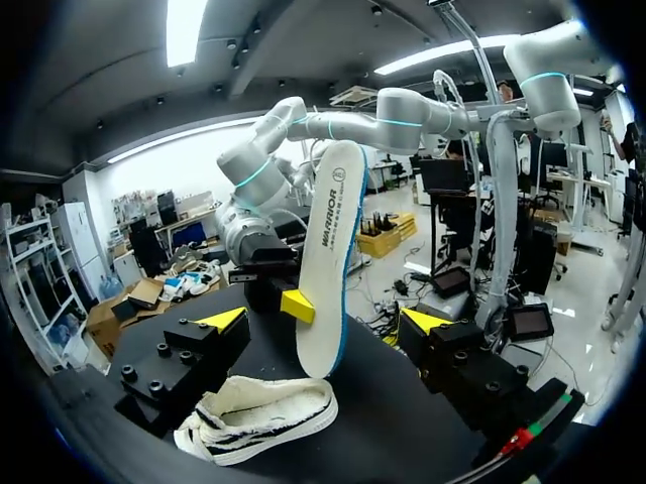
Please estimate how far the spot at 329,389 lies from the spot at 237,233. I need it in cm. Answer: 28.1 centimeters.
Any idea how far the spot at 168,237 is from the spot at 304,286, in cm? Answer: 436.4 centimeters.
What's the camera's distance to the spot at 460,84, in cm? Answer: 319.2 centimeters.
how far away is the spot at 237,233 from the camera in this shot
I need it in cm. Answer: 33.9 centimeters.
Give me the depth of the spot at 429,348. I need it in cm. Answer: 7.1 centimeters.
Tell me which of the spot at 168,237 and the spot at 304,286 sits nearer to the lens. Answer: The spot at 304,286.
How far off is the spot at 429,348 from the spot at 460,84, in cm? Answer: 563.5 centimeters.
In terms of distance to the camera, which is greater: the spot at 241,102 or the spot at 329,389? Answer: The spot at 241,102.
